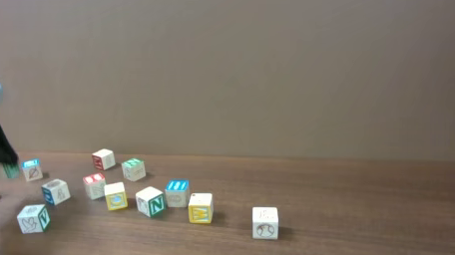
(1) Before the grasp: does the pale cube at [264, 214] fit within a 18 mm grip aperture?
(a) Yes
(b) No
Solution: b
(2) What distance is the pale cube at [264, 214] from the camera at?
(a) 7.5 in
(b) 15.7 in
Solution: b
